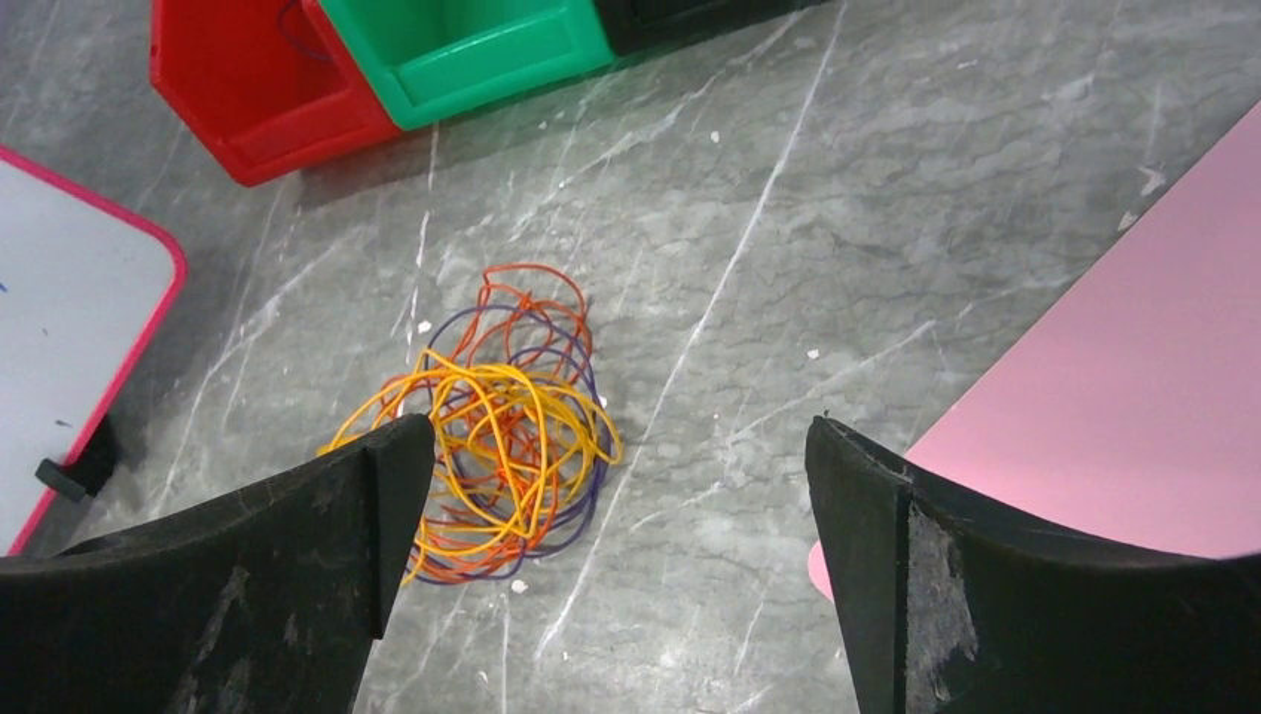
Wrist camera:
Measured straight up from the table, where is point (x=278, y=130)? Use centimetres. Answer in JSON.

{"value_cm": 4}

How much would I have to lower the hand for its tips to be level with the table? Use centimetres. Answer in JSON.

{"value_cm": 13}

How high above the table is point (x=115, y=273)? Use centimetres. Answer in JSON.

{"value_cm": 6}

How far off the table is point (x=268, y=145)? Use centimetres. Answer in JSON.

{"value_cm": 4}

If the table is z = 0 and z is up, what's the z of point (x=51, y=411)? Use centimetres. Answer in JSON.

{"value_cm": 5}

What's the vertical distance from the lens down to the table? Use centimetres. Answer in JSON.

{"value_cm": 27}

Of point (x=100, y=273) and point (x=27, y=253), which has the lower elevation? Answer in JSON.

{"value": "point (x=100, y=273)"}

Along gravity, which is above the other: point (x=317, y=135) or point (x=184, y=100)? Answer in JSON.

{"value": "point (x=184, y=100)"}

